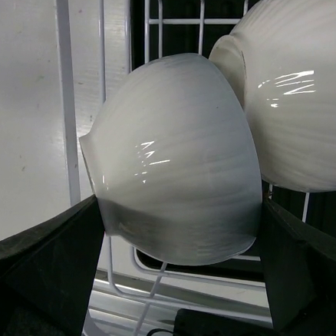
Planning a pinch grasp on the white bowl near [177, 159]: how wide is it?
=> Just about 7.3 cm.
For this image, determine the depth of the white bowl near [177, 159].
=> 12.2 cm, roughly.
